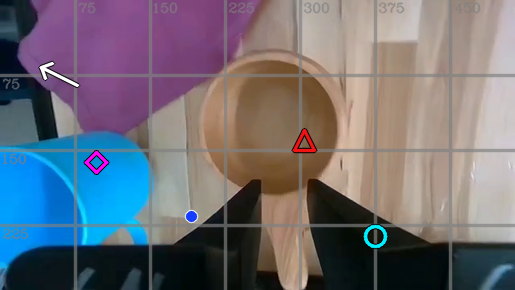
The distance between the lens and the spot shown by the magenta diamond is 175 mm.
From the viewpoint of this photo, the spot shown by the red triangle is 201 mm away.
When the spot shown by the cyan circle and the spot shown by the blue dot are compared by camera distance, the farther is the spot shown by the blue dot.
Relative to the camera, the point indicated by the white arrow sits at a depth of 212 mm.
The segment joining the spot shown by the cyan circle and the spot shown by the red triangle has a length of 141 mm.
